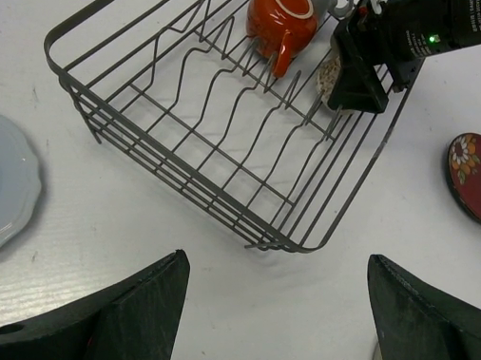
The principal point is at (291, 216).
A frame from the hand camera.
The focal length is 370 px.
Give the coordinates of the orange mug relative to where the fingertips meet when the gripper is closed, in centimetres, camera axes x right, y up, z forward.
(-0.3, 23.5, 25.8)

